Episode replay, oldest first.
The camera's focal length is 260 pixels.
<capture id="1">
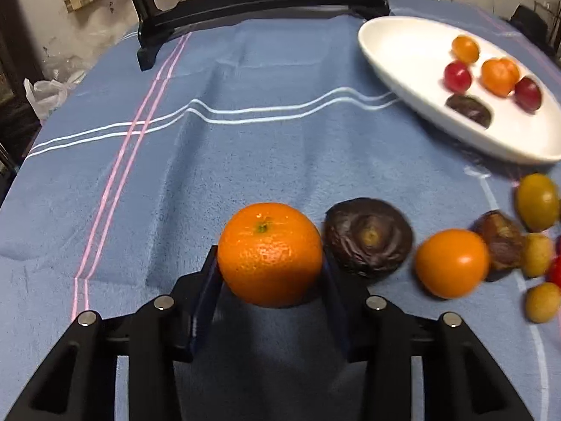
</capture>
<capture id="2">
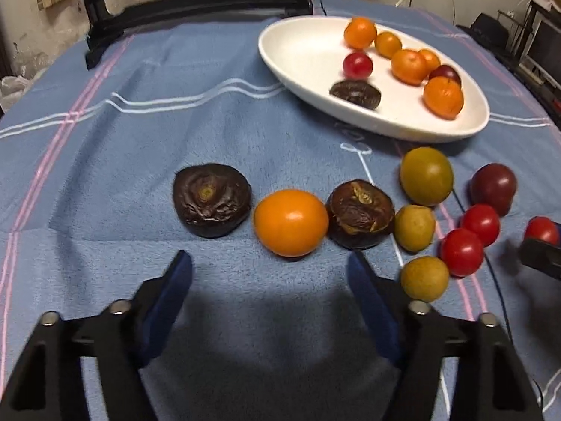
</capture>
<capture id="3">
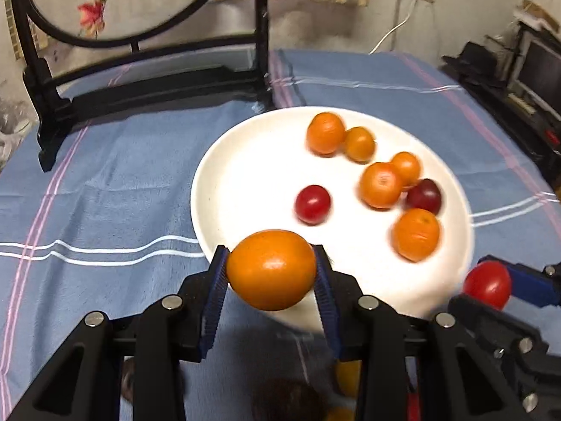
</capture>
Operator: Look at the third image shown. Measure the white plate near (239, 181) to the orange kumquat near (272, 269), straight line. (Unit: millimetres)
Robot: 163
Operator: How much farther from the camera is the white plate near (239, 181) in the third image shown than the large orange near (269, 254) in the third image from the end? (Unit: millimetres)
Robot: 155
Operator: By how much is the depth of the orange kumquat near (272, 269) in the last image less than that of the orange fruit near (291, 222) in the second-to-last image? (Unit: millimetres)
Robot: 29
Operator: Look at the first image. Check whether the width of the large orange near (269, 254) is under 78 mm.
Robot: yes
